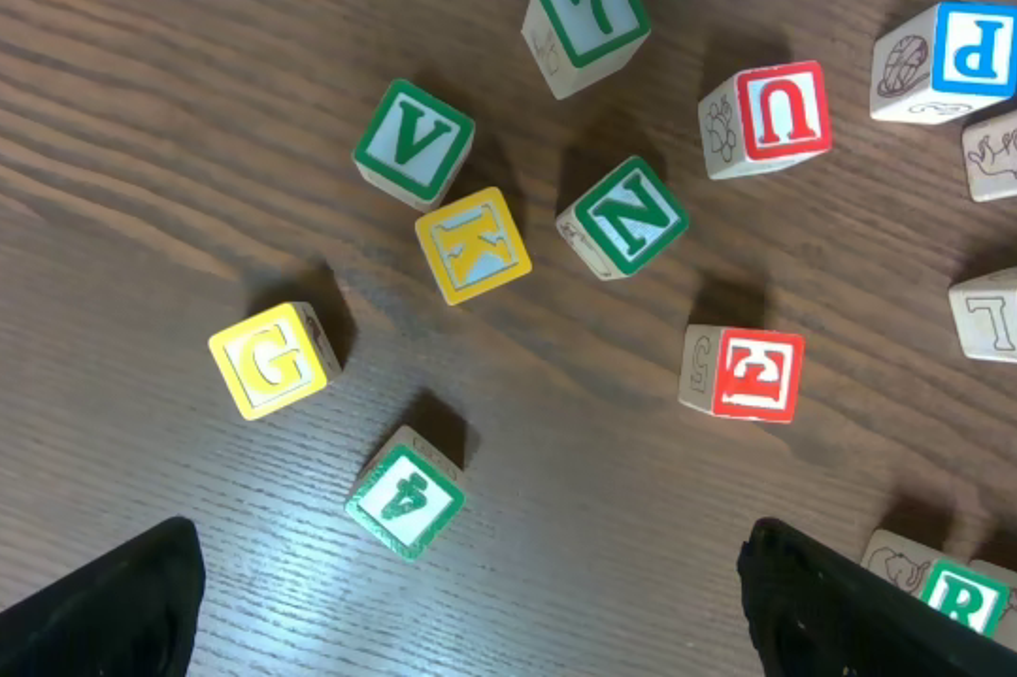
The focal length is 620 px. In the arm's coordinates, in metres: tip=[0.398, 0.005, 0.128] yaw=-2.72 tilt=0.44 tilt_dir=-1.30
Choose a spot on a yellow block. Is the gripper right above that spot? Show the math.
Yellow block: pixel (468, 234)
Spot straight below the gripper: (438, 420)
Error right in the image ≈ 0.008 m
Error up in the image ≈ 0.065 m
Image right, in the arm's axes = (cos(yaw), sin(yaw)) = (cos(-2.72), sin(-2.72)) = (-0.912, -0.409)
Image up, in the arm's axes = (-sin(yaw), cos(yaw)) = (0.409, -0.912)
Move = error right × image right + error up × image up = 0.008 × (-0.912, -0.409) + 0.065 × (0.409, -0.912) = (0.019, -0.063) m
Goal = tip + move = (0.398, 0.005) + (0.019, -0.063) = (0.417, -0.058) m
Length of the move = √(0.019² + (-0.063)²) = 0.066 m
Lined up (within 0.02 m)? 0.066 ≥ 0.02, so no
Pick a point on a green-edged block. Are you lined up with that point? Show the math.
Green-edged block: pixel (406, 504)
Spot straight below the gripper: (438, 420)
Error right in the image ≈ -0.011 m
Error up in the image ≈ -0.022 m
Image right, in the arm's axes = (cos(yaw), sin(yaw)) = (cos(-2.72), sin(-2.72)) = (-0.912, -0.409)
Image up, in the arm's axes = (-sin(yaw), cos(yaw)) = (0.409, -0.912)
Move = error right × image right + error up × image up = -0.011 × (-0.912, -0.409) + (-0.022) × (0.409, -0.912) = (0.001, 0.025) m
Goal = tip + move = (0.398, 0.005) + (0.001, 0.025) = (0.399, 0.030) m
Length of the move = √(0.001² + 0.025²) = 0.025 m
Lined up (within 0.02 m)? 0.025 ≥ 0.02, so no
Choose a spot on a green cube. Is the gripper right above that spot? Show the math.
Green cube: pixel (414, 148)
Spot straight below the gripper: (438, 420)
Error right in the image ≈ -0.010 m
Error up in the image ≈ 0.093 m
Image right, in the arm's axes = (cos(yaw), sin(yaw)) = (cos(-2.72), sin(-2.72)) = (-0.912, -0.409)
Image up, in the arm's axes = (-sin(yaw), cos(yaw)) = (0.409, -0.912)
Move = error right × image right + error up × image up = -0.010 × (-0.912, -0.409) + 0.093 × (0.409, -0.912) = (0.047, -0.081) m
Goal = tip + move = (0.398, 0.005) + (0.047, -0.081) = (0.445, -0.076) m
Length of the move = √(0.047² + (-0.081)²) = 0.094 m
Lined up (within 0.02 m)? 0.094 ≥ 0.02, so no
